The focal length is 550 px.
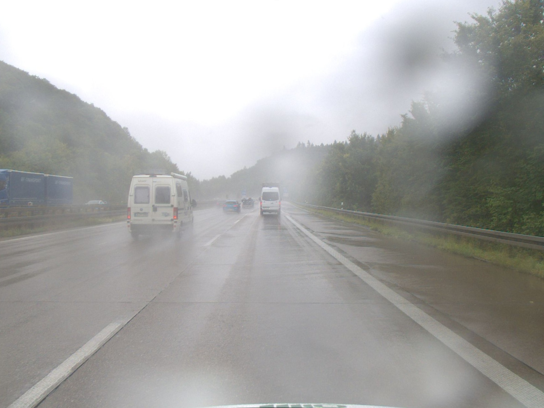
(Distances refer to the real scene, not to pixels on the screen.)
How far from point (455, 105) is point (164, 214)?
13709 millimetres

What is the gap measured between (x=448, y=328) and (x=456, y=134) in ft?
79.6

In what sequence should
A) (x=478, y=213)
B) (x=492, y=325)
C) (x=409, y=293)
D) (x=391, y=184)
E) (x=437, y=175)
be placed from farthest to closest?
(x=391, y=184) → (x=437, y=175) → (x=478, y=213) → (x=409, y=293) → (x=492, y=325)

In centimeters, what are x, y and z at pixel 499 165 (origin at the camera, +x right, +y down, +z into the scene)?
(1050, -168, 2522)

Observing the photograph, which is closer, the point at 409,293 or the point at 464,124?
the point at 409,293

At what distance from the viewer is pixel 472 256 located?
15.2 metres

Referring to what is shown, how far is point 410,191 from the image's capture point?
38590 mm

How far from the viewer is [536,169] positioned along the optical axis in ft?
65.1

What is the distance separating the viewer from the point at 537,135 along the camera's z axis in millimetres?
21530

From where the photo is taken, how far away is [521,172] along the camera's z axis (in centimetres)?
2158

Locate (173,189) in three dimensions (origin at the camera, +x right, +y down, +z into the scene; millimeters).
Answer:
(-3592, -510, 19987)

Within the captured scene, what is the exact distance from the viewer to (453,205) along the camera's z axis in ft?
94.4

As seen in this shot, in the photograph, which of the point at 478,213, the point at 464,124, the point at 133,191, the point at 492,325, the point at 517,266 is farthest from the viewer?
the point at 478,213

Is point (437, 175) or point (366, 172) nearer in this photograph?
point (437, 175)

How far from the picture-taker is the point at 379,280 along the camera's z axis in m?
11.0

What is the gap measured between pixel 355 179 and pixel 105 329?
62.7 meters

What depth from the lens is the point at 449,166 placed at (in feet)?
91.4

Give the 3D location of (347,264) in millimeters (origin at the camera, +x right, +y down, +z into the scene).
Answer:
(1892, 1427, 13655)

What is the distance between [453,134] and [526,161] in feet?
30.2

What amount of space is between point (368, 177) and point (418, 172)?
31813mm

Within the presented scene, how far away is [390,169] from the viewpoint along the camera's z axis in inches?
1731

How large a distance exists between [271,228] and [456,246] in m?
35.9

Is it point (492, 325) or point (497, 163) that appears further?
point (497, 163)
